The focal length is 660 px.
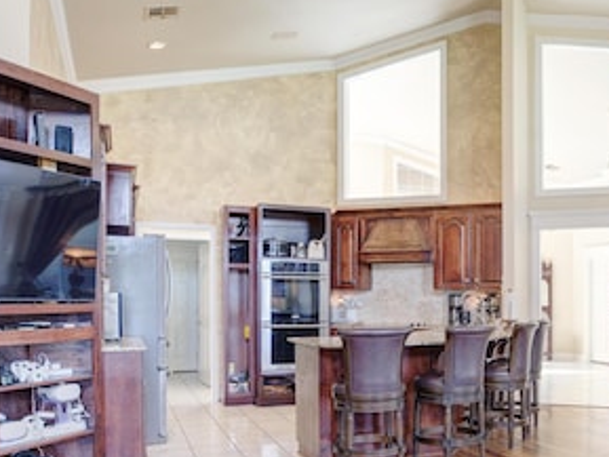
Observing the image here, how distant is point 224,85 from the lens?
346 inches

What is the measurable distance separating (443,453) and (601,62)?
501 centimetres

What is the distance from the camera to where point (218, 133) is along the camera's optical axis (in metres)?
8.69

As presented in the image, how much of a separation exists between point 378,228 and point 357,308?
1048 millimetres

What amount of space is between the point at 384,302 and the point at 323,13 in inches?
133

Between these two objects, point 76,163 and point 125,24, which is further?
point 125,24

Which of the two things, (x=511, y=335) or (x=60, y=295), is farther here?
(x=511, y=335)

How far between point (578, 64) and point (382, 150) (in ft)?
8.57

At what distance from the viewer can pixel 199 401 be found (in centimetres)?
842

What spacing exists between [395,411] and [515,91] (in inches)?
157

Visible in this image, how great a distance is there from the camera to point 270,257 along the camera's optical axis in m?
8.20

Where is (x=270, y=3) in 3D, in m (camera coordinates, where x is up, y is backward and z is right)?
(2.17, -6.86, -0.26)

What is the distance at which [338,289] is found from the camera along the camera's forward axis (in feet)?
27.5

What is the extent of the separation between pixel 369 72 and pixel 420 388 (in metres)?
4.92

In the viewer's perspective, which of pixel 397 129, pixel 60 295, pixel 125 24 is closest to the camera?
pixel 60 295

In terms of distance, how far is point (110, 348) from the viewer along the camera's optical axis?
4827 mm

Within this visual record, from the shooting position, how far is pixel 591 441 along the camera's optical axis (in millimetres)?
5221

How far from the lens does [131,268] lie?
6.44 m

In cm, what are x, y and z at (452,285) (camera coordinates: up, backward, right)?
(-67, -762, 176)

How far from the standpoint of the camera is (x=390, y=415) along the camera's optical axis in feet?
16.7

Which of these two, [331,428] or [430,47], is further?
[430,47]

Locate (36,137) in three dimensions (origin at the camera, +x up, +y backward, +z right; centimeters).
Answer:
(53, -453, -158)

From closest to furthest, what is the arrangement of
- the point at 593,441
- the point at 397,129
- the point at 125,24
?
the point at 593,441 < the point at 125,24 < the point at 397,129
